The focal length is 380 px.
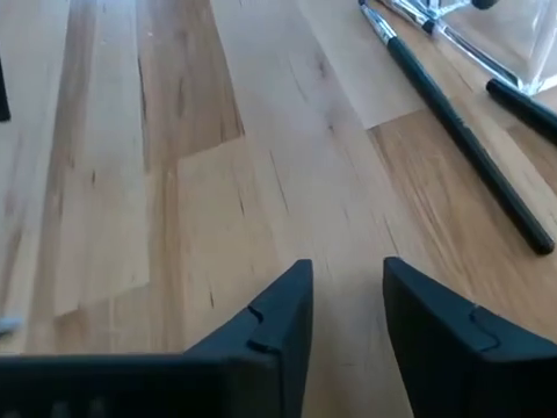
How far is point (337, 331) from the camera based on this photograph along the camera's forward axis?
10.7cm

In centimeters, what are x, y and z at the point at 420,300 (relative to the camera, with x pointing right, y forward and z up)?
(3.0, 7.7, -1.9)

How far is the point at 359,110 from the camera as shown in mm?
147

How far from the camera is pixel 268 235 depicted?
0.429 feet

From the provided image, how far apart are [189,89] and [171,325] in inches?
4.27

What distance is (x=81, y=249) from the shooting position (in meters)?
0.151

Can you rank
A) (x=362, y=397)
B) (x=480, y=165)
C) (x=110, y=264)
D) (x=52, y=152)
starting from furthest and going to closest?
(x=52, y=152) → (x=110, y=264) → (x=480, y=165) → (x=362, y=397)

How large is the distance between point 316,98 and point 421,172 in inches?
2.23

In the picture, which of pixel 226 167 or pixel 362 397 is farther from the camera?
pixel 226 167

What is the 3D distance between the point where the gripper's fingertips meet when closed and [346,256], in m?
0.011

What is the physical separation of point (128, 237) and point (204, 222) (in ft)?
0.101

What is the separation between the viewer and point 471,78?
0.139m

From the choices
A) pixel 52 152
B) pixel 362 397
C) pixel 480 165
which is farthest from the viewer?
pixel 52 152

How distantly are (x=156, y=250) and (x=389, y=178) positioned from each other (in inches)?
3.43

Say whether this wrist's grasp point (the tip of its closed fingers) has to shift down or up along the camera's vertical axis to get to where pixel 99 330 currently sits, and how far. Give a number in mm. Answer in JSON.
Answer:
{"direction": "down", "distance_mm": 21}

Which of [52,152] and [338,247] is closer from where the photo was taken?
[338,247]

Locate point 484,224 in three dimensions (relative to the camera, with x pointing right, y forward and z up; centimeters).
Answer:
(6.4, 11.1, -0.5)

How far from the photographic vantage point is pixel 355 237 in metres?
0.120

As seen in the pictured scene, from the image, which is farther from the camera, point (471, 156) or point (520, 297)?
point (471, 156)

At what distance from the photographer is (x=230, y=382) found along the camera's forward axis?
3.5 centimetres

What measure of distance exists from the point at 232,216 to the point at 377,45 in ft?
0.321

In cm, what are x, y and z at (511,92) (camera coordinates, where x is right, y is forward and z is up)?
(8.4, 12.6, 4.2)

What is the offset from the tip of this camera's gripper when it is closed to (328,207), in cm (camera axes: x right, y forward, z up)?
(-0.5, 2.1, 1.9)

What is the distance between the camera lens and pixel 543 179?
0.369 feet

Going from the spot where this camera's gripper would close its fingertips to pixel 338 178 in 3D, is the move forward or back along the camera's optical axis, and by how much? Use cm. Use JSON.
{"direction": "forward", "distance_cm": 2.7}

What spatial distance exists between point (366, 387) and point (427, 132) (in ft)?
0.294

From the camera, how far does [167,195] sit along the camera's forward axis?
0.499 feet
